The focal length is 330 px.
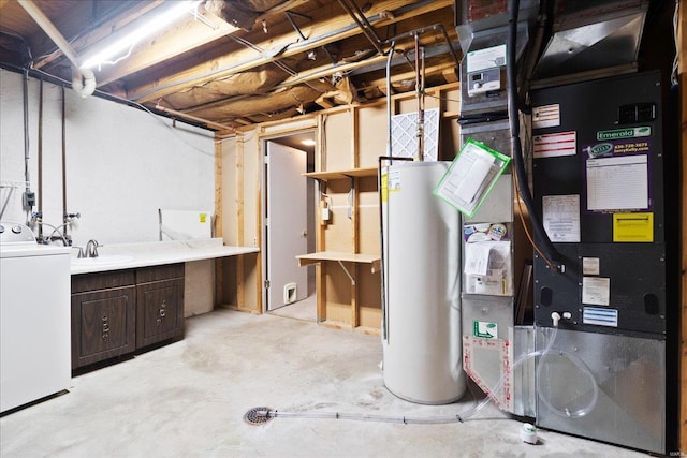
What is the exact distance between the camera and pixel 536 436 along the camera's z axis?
1694 mm

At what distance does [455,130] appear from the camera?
2959 millimetres

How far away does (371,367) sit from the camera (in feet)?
8.42

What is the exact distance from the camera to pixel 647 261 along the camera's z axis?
157cm

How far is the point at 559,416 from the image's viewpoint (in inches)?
68.6

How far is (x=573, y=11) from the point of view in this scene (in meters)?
1.52

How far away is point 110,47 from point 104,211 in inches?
64.8

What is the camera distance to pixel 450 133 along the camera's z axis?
2.98 meters

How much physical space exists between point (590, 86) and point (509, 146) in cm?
46

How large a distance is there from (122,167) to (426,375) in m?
3.46

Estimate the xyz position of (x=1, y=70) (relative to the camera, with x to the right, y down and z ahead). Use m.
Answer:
(-2.72, -1.26, 2.60)

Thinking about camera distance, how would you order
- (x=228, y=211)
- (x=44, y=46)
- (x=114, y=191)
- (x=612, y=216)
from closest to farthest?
(x=612, y=216), (x=44, y=46), (x=114, y=191), (x=228, y=211)

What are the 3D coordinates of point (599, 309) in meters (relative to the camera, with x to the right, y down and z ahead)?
(1.29, 0.41, 1.65)

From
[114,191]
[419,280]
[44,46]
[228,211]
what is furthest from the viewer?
[228,211]

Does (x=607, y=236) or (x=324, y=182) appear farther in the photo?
(x=324, y=182)

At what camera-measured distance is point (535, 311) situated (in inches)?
70.1

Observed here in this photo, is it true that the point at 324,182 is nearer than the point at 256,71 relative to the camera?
No

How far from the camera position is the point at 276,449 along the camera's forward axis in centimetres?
164

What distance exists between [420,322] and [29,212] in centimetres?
325

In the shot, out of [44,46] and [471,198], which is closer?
[471,198]

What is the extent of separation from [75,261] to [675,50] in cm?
423

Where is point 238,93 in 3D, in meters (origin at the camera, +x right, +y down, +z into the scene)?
(-1.01, -1.31, 3.17)

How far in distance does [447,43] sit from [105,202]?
340 centimetres
